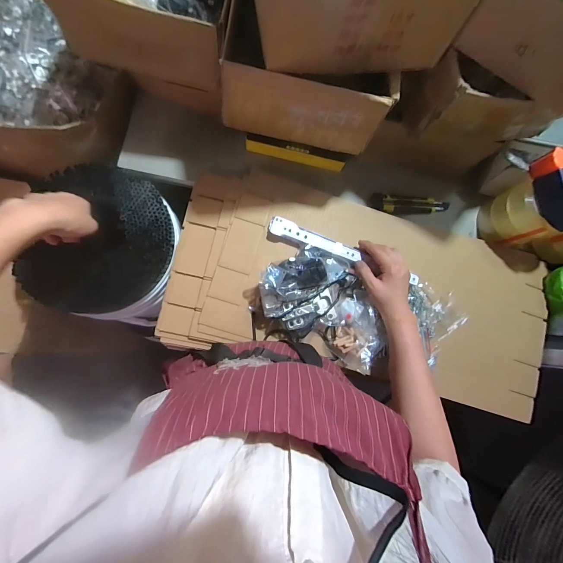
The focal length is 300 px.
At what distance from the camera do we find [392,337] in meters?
0.518

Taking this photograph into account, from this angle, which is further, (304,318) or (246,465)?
(304,318)

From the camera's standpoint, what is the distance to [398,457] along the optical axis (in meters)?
0.253

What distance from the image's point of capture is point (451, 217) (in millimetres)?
666

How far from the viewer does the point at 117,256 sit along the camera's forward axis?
0.573 m

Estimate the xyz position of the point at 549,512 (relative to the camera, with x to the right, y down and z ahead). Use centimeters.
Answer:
(72.3, 62.4, 80.9)

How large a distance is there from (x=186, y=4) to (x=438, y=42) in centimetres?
40.6

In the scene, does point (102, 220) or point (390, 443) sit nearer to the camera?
point (390, 443)

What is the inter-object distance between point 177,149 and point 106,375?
2.161ft

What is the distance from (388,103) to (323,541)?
487 mm

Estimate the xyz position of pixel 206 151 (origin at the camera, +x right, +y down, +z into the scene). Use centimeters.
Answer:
(-15.5, -26.8, 61.9)

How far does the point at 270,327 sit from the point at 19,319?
608mm

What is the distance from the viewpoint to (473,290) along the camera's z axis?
2.351 ft

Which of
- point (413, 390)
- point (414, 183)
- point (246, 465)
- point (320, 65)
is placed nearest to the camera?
point (246, 465)

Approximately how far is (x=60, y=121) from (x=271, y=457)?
2.242 feet

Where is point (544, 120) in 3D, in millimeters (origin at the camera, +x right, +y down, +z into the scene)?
(455, -279, 518)

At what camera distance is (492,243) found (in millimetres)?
653

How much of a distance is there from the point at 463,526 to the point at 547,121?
2.090ft

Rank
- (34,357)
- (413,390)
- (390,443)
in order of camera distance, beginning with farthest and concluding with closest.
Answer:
1. (34,357)
2. (413,390)
3. (390,443)

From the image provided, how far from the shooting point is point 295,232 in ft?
1.870

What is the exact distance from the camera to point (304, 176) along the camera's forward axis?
23.12 inches

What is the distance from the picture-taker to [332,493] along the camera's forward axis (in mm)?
231
